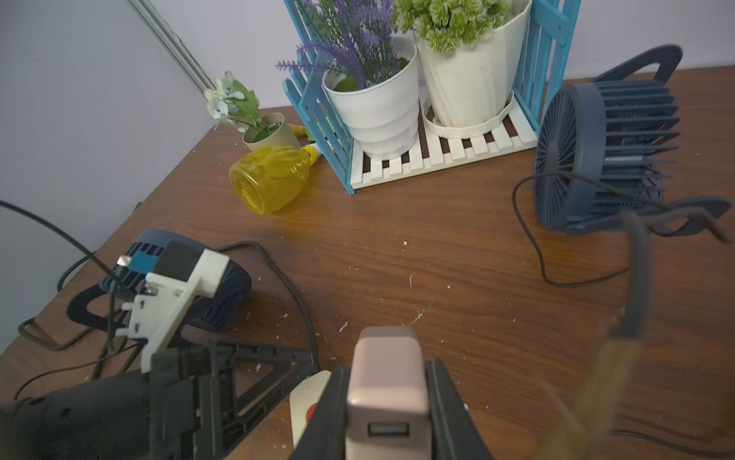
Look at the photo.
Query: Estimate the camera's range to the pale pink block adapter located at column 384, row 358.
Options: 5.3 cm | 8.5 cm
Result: 8.5 cm
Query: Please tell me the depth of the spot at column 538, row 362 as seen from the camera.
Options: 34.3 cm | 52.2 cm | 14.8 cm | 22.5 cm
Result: 22.5 cm
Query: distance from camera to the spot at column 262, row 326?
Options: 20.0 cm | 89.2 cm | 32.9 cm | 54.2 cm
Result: 32.9 cm
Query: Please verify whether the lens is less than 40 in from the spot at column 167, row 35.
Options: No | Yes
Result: Yes
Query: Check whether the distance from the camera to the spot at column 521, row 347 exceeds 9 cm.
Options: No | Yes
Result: Yes
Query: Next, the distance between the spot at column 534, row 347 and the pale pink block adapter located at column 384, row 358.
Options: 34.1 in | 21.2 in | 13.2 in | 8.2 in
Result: 8.2 in
